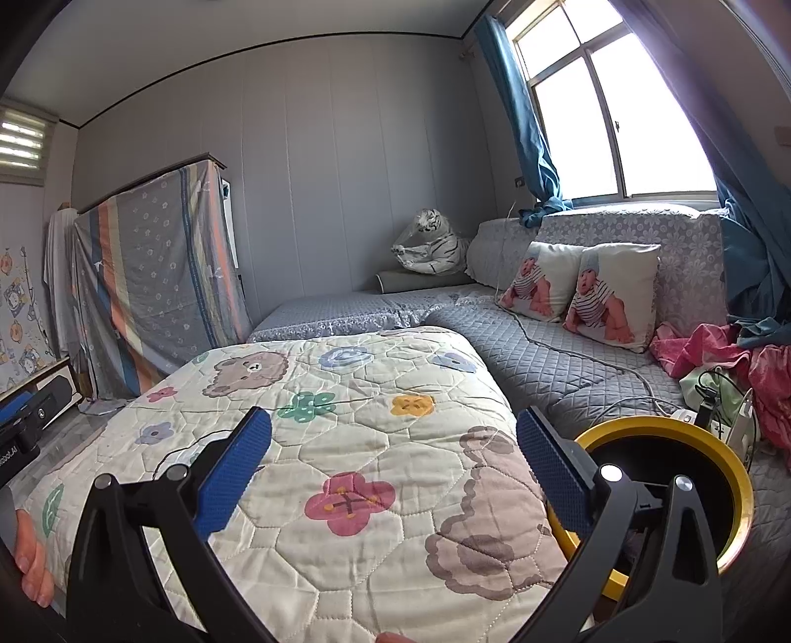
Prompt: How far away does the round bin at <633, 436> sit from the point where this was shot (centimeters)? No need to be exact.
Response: 29 cm.

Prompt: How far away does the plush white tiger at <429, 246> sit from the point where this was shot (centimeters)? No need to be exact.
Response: 226 cm.

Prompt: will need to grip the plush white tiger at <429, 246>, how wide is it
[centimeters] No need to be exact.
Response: 53 cm.

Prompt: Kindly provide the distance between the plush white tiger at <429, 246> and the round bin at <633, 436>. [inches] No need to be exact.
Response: 83 in.

